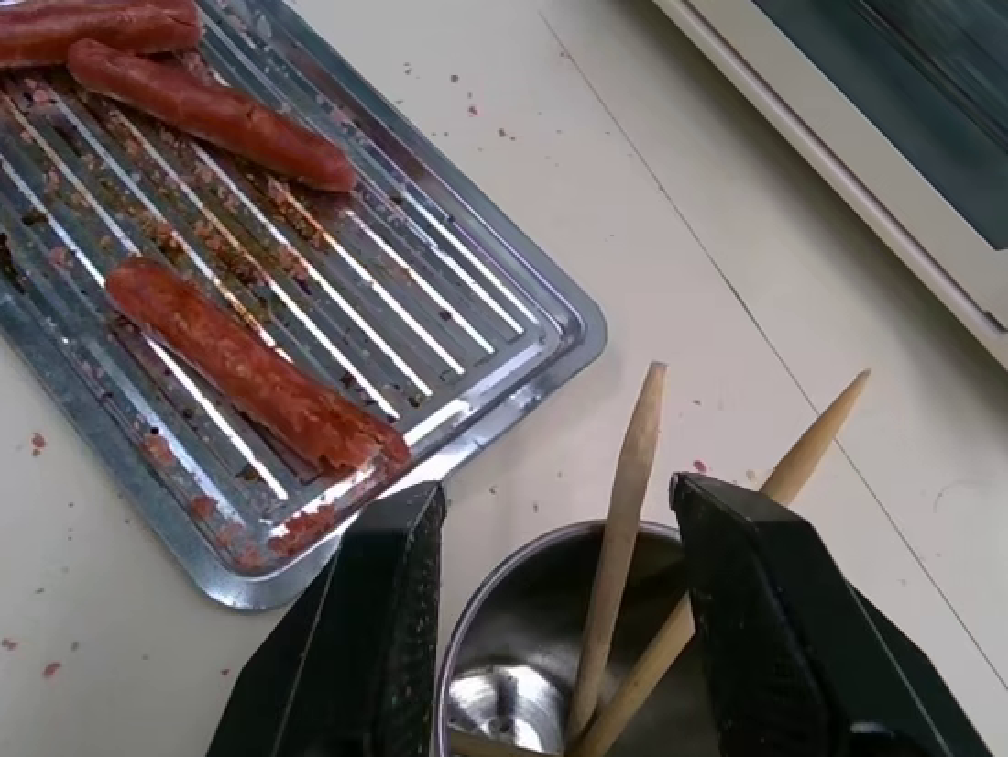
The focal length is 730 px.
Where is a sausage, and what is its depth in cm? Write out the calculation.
Location: (219, 114)
Edge pixels: (203, 138), (225, 87)
Size in pixels = sqrt((225 - 203)^2 + (138 - 87)^2) = 56 px
Physical size: about 1.8 cm
Depth = focal length * physical size / size in pixels = 730 * 1.8 / 56 = 23.5 cm
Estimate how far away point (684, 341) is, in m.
0.271
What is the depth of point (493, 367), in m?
0.236
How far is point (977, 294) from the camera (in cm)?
27.9
